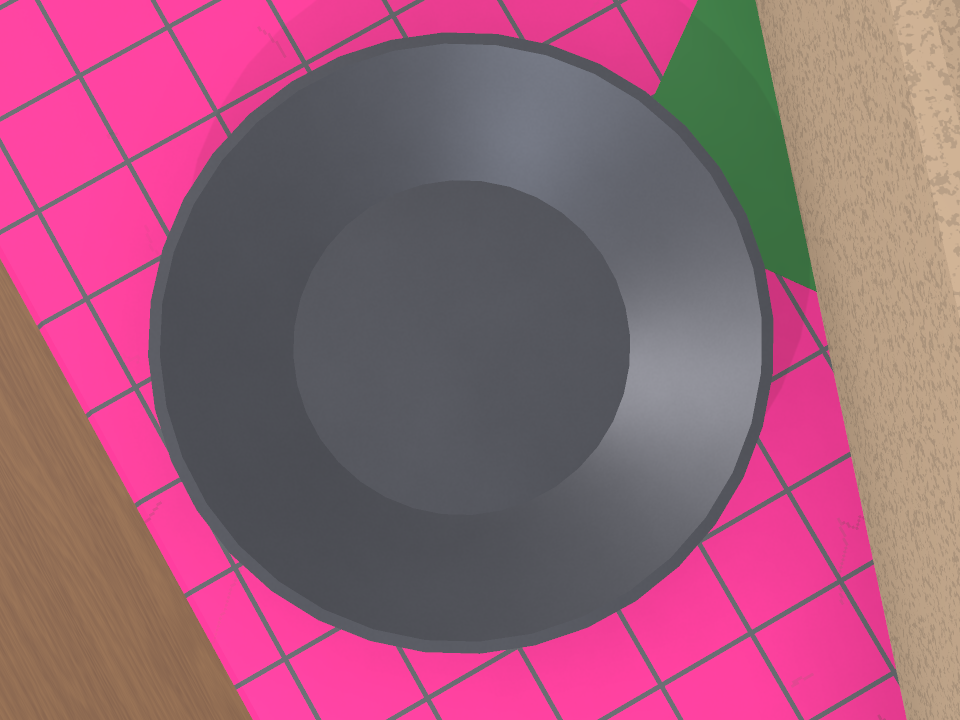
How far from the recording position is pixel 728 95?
0.469m

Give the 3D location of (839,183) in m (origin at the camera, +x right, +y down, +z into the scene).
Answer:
(0.087, -0.043, 0.418)

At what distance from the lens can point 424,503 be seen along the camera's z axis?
1.489 feet

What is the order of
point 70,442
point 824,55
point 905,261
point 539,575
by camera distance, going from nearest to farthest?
point 905,261, point 824,55, point 539,575, point 70,442

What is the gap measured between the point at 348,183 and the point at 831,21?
135 mm

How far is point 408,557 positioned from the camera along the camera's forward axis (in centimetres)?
44.6

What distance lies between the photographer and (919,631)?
1.383 ft

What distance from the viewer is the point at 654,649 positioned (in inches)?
17.88

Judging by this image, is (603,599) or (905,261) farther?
(603,599)

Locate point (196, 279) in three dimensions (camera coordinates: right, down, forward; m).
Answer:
(-0.073, -0.021, 0.445)

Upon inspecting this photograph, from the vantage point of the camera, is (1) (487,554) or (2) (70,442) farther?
(2) (70,442)

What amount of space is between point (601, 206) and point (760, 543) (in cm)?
9.9

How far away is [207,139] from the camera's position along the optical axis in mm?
468

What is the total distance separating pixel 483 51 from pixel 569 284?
0.214 feet

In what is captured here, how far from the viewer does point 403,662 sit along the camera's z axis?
454 mm

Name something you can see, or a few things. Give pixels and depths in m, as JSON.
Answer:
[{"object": "plate", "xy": [461, 343], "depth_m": 0.458}]

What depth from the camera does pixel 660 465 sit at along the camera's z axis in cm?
44.6
